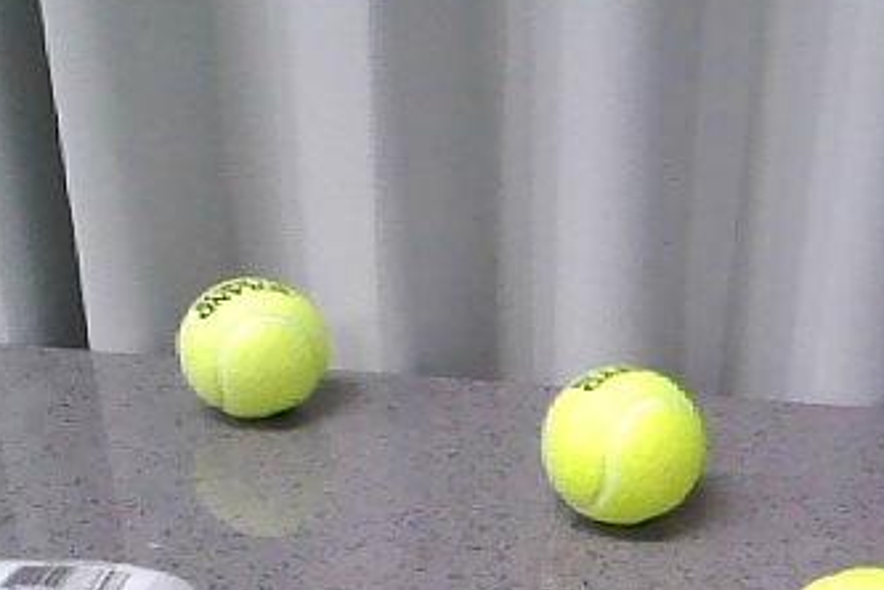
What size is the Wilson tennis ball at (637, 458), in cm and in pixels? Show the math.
Real size ≈ 6.7 cm
Edges: (566, 387), (680, 501)
Size in the image = √((680 − 566)² + (501 − 387)²) = 161 px
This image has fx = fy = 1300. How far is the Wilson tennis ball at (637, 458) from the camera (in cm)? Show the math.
Distance = focal length × real size / size in the image = 1300 × 6.7 / 161 = 54.1 cm
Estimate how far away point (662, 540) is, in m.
0.548
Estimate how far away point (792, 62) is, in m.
0.645
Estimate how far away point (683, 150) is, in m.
0.665
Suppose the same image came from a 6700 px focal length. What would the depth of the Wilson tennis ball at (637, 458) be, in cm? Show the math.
Distance = focal length × real size / size in the image = 6700 × 6.7 / 161 = 278.8 cm
